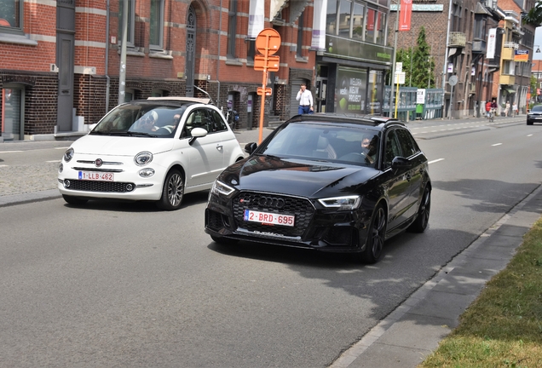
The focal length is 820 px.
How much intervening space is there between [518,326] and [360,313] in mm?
1330

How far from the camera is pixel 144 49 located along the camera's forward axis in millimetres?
27672

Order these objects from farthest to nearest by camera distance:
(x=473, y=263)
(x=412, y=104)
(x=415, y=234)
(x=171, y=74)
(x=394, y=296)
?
1. (x=412, y=104)
2. (x=171, y=74)
3. (x=415, y=234)
4. (x=473, y=263)
5. (x=394, y=296)

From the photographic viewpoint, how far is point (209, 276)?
25.7ft

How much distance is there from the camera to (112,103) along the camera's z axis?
26.3 m

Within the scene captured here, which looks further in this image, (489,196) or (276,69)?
(276,69)

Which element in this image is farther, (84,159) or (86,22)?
(86,22)

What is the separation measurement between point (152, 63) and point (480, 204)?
52.9 ft

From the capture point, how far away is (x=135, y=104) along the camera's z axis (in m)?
13.2

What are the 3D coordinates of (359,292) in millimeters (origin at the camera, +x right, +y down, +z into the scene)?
(817, 1007, 7613)

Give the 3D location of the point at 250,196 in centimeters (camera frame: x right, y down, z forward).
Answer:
(-22, 13, 851)

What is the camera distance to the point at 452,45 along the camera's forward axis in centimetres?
7694

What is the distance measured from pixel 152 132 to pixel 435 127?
40.9 m

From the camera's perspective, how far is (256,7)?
34.1m

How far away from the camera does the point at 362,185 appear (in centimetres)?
873

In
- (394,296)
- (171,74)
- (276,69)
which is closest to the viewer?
(394,296)

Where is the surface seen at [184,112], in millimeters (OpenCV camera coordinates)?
(-1361, -1133, 12930)

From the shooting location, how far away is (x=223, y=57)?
108ft

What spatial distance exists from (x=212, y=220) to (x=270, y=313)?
2.43m

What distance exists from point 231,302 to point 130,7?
21672 millimetres

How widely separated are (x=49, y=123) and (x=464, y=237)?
15.0 metres

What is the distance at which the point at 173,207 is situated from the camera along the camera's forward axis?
39.8 feet

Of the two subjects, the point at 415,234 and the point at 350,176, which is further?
the point at 415,234
